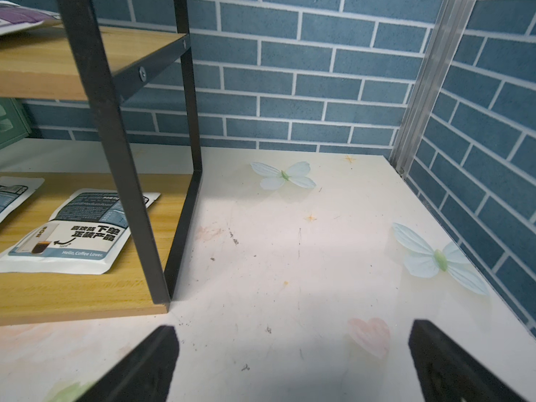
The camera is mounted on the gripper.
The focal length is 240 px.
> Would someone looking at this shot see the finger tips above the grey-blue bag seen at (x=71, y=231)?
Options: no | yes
no
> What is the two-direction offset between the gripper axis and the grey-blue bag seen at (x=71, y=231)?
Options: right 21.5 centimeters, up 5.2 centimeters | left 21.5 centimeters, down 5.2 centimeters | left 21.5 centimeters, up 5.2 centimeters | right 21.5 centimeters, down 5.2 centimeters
left 21.5 centimeters, down 5.2 centimeters
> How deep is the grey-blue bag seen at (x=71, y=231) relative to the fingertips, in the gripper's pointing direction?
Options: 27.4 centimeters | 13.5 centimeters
13.5 centimeters
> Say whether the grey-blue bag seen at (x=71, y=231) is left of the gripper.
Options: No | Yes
Yes
